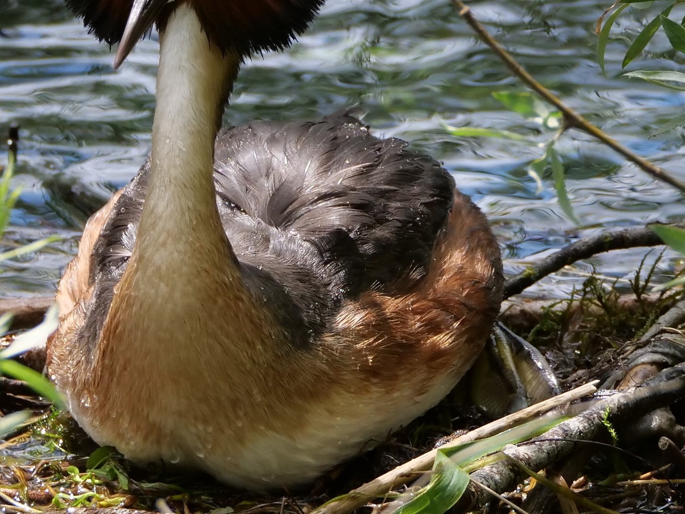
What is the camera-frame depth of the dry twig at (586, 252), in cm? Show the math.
Edges: (504, 283), (654, 231)
Actual span across the view: about 7.3 cm
Span in pixels = sqrt((654 - 504)^2 + (283 - 231)^2) = 159 px
Focal length: about 10910 px
Distance = focal length * actual span / span in pixels = 10910 * 7.3 / 159 = 500.9 cm
